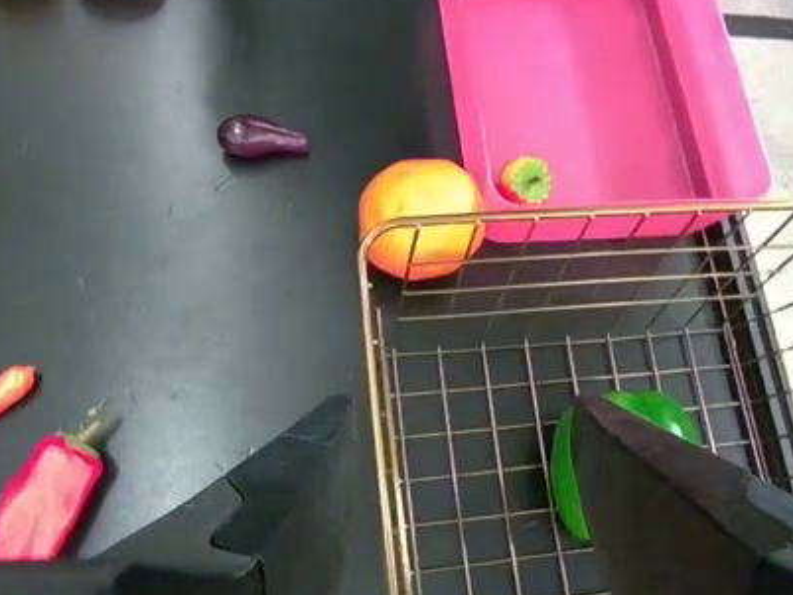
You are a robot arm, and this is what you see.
Check whether the end effector's approach axis comes within 2 centimeters of the orange. Answer yes or no. -> Yes.
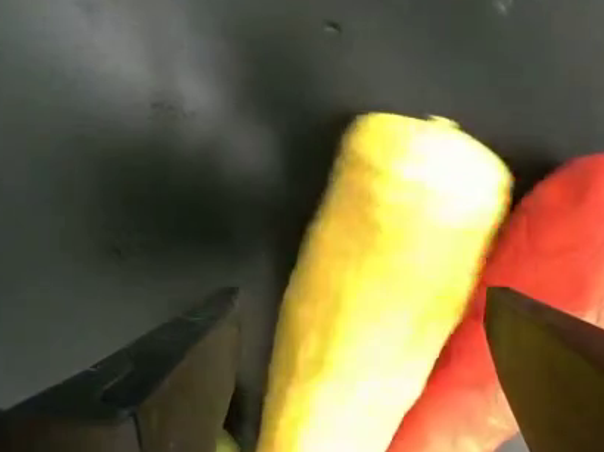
Check whether the end effector's approach axis comes within 5 centimeters of the yellow corn cob at <416, 199>. Answer yes or no. -> Yes.
